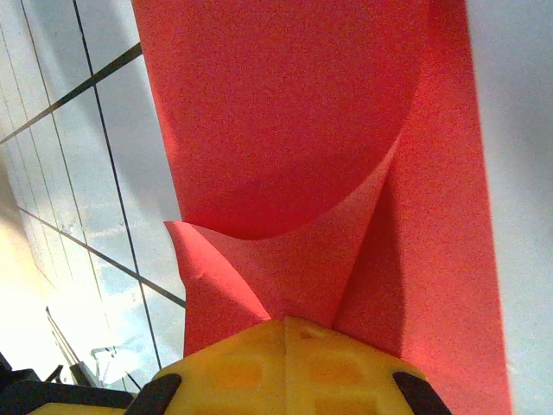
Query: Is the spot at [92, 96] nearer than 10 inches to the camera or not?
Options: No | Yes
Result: Yes
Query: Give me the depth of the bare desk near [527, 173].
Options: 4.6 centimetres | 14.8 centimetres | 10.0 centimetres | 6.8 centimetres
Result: 4.6 centimetres
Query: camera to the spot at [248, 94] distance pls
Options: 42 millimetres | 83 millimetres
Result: 83 millimetres
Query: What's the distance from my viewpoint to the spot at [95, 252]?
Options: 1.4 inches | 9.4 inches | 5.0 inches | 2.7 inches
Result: 9.4 inches
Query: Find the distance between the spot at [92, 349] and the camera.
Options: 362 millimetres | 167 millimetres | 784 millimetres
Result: 362 millimetres
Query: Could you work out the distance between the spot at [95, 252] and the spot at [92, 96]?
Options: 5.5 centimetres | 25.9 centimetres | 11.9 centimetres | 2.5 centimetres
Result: 11.9 centimetres
